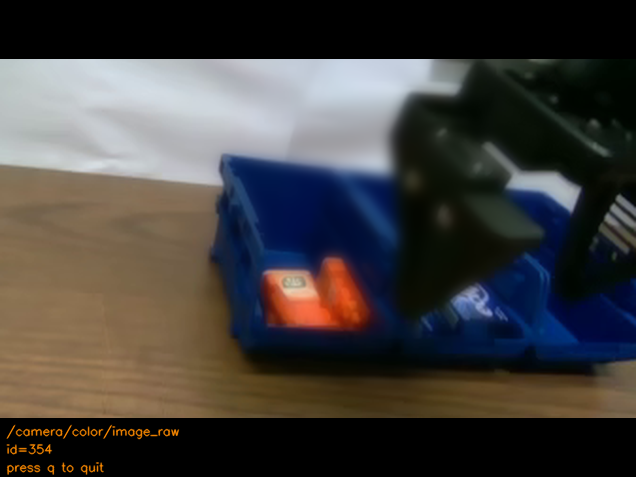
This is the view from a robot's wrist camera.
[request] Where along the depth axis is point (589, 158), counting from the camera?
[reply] 20.0 centimetres
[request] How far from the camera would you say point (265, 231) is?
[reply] 52.0 centimetres
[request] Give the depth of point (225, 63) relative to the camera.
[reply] 56.7 centimetres
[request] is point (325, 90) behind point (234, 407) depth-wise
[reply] yes
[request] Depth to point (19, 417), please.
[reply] 29.9 centimetres
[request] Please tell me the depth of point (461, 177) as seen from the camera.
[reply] 21.3 centimetres
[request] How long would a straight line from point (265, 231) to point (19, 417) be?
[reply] 26.7 centimetres
